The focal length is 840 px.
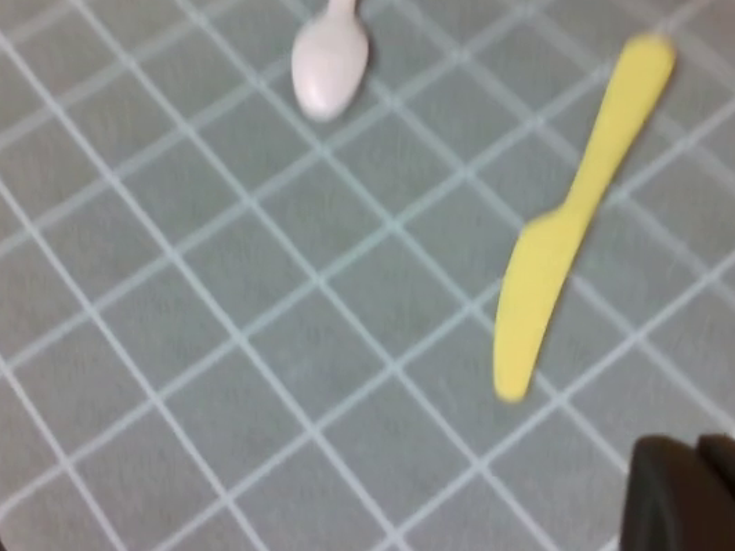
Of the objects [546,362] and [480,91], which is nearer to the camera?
[546,362]

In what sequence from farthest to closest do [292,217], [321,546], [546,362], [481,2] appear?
1. [481,2]
2. [292,217]
3. [546,362]
4. [321,546]

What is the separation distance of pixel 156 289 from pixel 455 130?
0.14 metres

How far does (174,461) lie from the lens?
30.6 cm

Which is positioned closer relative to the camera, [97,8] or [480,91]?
[480,91]

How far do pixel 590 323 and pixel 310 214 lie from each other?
0.12 meters

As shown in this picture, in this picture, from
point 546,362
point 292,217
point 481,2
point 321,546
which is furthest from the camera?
point 481,2

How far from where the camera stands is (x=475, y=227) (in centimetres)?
33.8

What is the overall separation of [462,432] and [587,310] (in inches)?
2.69

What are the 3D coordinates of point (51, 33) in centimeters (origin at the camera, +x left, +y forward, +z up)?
(14.6, 38.9, 11.2)

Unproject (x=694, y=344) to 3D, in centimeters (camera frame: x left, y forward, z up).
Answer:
(-12.1, 31.3, -2.6)

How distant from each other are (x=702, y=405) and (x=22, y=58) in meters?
0.32

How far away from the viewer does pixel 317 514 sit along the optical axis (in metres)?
0.30

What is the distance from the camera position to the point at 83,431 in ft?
1.03

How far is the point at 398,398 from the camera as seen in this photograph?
12.25 inches

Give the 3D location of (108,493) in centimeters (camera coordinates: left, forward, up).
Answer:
(9.4, 30.3, -7.9)

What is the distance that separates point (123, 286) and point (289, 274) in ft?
0.22

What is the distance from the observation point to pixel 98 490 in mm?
304

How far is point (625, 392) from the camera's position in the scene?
0.31m

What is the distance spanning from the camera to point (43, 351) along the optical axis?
0.33m

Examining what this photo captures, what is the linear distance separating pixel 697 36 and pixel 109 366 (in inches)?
11.21

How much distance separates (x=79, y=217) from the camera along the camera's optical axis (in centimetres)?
34.9

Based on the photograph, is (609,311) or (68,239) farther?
(68,239)
